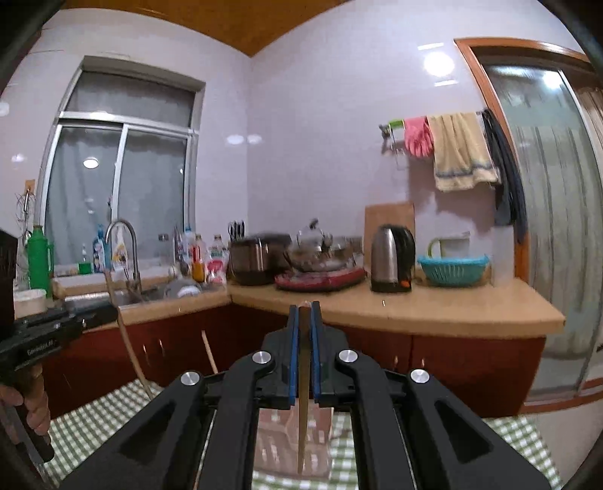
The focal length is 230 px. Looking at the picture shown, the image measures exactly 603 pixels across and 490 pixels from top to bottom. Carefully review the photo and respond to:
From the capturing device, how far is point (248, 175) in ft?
5.585

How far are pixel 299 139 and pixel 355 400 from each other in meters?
1.536

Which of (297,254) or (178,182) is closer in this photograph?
(297,254)

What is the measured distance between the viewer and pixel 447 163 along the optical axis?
80.4cm

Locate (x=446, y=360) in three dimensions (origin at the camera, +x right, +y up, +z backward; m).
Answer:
(0.347, -0.259, -0.440)

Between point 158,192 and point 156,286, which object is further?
point 158,192

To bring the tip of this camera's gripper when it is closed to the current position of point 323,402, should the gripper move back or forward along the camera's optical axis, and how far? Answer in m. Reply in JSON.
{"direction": "back", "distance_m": 0.064}

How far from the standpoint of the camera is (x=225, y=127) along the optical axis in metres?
1.541

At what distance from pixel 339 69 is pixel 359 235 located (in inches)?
43.59

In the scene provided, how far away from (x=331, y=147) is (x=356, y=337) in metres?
1.065

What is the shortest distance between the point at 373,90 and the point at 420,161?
52.4 centimetres

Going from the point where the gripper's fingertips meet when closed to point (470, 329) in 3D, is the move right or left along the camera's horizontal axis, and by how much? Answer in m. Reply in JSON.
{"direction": "right", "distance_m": 0.366}

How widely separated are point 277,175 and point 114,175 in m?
1.111

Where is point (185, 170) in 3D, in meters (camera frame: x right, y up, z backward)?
(-0.855, 0.610, -1.444)

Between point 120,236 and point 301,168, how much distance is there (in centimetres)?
118.0

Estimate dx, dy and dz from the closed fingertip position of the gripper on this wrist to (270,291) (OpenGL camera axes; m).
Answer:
(-0.137, -0.116, -0.794)

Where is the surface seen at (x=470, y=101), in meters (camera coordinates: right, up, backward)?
(0.809, 0.738, -0.711)

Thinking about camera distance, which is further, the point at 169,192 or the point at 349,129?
the point at 169,192

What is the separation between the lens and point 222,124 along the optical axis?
1526 mm

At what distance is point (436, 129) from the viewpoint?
787mm

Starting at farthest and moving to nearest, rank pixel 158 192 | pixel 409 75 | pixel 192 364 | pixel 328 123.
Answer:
1. pixel 158 192
2. pixel 328 123
3. pixel 409 75
4. pixel 192 364

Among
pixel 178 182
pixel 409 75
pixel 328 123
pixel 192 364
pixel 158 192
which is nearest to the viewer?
pixel 192 364

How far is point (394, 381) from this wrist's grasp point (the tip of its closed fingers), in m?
0.068

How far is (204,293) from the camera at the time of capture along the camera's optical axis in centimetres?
91.0

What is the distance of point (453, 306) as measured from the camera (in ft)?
1.684

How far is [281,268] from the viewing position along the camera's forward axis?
1.095m

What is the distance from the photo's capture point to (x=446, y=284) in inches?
28.39
